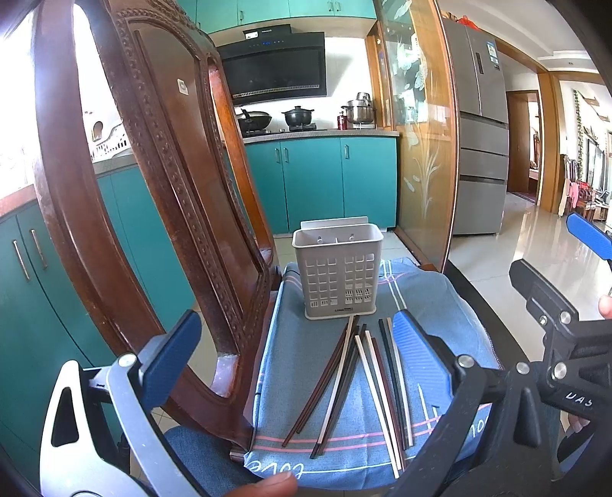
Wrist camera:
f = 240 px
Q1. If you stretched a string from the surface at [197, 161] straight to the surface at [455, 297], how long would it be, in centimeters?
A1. 48.8 centimeters

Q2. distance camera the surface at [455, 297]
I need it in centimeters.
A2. 37.4 centimeters

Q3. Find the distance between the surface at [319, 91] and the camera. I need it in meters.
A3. 1.657 meters

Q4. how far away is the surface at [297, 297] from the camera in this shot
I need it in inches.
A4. 17.6 inches

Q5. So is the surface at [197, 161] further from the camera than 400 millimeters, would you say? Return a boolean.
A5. false

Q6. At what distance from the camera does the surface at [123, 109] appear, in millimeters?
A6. 140 millimeters

